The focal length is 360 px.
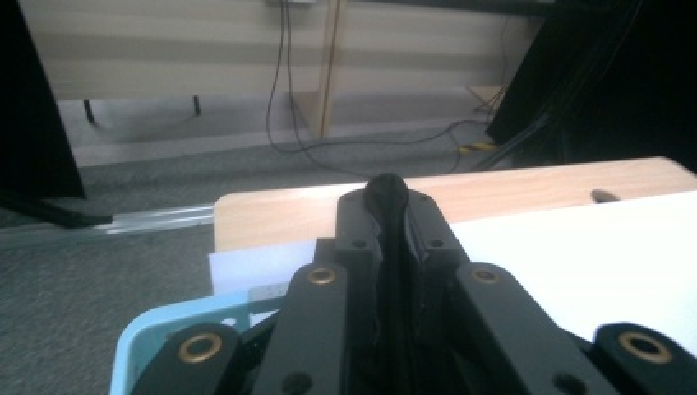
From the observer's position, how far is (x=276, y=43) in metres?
1.25

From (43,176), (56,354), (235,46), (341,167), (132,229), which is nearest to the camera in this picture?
(56,354)

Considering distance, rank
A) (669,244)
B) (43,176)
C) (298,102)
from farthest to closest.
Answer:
1. (298,102)
2. (43,176)
3. (669,244)

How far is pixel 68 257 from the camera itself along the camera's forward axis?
99.8 centimetres

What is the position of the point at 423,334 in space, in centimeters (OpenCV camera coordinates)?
(1.6, 3.0, 7.8)

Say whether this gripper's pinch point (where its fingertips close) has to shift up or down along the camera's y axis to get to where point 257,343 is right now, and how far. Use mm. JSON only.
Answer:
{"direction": "down", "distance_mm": 19}

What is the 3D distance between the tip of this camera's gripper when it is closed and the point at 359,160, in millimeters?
1468

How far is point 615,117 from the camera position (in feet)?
4.24

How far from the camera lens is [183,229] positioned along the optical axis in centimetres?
113.3

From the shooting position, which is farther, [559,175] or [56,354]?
[56,354]

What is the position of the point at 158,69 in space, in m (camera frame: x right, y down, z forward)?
(-0.631, -0.424, 1.175)

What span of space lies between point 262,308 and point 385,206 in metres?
0.14

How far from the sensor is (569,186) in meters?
0.54

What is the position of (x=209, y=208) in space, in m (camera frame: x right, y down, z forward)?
(-0.467, 0.035, 1.193)

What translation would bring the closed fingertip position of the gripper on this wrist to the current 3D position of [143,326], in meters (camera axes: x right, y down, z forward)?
(-0.118, 0.061, 0.074)

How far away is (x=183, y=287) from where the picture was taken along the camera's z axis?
1.00m

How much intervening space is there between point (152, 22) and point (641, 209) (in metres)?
1.28

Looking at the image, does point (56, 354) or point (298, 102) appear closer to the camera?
point (56, 354)

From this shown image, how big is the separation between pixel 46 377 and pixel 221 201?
2.528 ft

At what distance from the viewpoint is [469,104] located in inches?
84.62

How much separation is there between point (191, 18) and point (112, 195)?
2.071 feet

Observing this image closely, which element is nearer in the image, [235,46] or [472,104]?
[235,46]

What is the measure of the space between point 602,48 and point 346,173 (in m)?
1.03

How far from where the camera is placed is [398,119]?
6.181 ft

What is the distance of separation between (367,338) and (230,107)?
175.3cm

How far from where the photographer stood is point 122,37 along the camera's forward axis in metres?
1.07

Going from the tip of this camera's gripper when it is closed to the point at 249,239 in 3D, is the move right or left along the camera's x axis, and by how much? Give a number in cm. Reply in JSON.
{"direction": "left", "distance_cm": 11.3}
